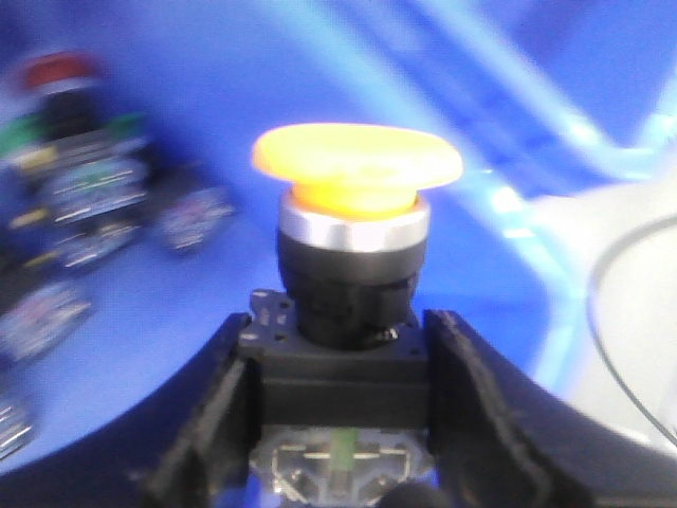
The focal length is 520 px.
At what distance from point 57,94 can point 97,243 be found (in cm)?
7.0

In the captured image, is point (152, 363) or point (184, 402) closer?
point (184, 402)

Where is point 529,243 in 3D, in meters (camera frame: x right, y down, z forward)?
(0.066, 0.005, 0.182)

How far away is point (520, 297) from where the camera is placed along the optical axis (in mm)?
193

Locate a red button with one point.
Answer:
(58, 72)

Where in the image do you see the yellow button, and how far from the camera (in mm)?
[354,159], 86 mm

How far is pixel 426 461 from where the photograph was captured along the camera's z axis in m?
0.101

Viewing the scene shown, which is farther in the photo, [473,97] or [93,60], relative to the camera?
[93,60]

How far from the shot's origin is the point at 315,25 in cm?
17.2

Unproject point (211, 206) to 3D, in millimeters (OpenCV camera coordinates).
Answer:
(-68, -13, 275)

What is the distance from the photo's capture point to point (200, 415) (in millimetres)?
75

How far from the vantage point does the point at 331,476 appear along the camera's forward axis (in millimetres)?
100

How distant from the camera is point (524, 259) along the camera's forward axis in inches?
7.19

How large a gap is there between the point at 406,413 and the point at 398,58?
0.510 ft

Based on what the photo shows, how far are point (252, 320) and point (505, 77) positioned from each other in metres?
0.141

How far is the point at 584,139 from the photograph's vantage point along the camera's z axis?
204mm

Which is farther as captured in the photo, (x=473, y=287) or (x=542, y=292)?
(x=473, y=287)

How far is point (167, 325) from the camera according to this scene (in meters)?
0.280

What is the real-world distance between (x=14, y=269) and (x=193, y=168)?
0.094 metres
